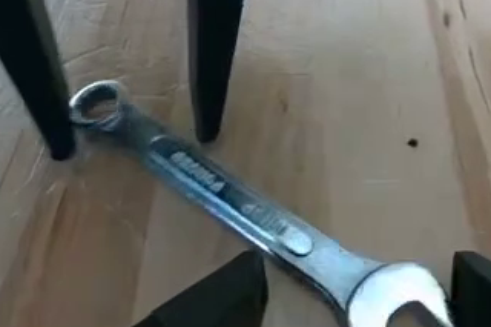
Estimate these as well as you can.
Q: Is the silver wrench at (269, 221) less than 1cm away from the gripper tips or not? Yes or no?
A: No
